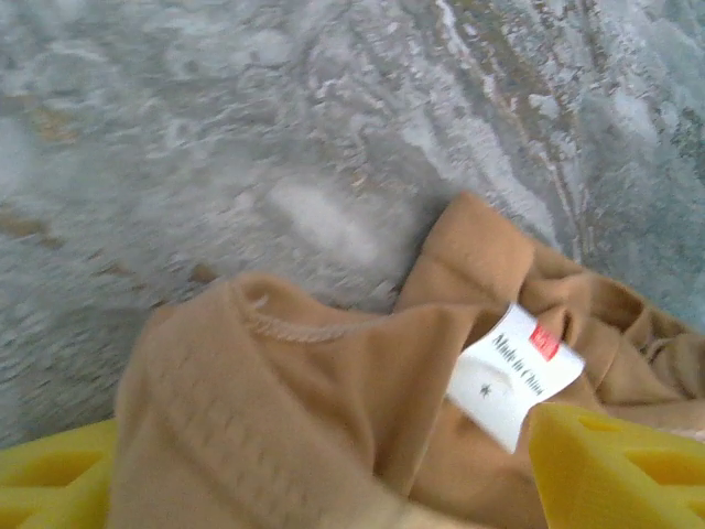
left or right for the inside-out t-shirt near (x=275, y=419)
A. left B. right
A. left
